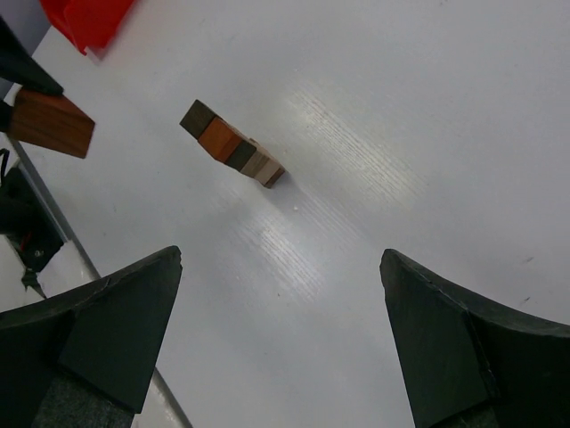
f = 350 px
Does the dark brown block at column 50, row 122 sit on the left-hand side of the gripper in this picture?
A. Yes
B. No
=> A
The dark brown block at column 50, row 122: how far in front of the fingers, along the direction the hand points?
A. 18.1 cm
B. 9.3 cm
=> B
